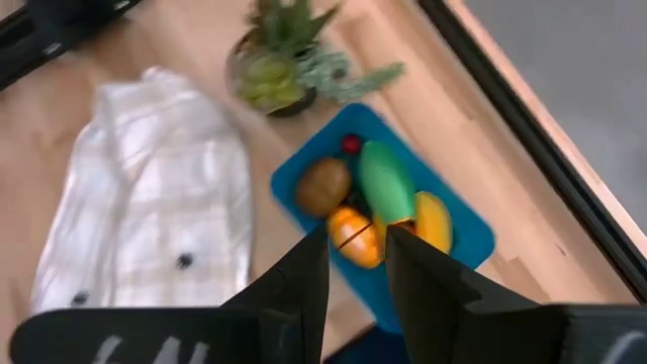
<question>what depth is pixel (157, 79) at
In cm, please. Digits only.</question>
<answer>36.8</answer>
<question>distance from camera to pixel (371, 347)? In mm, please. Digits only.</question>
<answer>332</answer>
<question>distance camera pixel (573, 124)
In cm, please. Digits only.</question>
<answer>114.1</answer>
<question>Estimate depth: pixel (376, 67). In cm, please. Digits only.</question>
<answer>38.5</answer>
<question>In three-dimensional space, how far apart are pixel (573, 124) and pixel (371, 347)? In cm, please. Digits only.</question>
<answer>120.3</answer>
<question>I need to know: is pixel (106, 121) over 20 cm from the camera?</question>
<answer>Yep</answer>
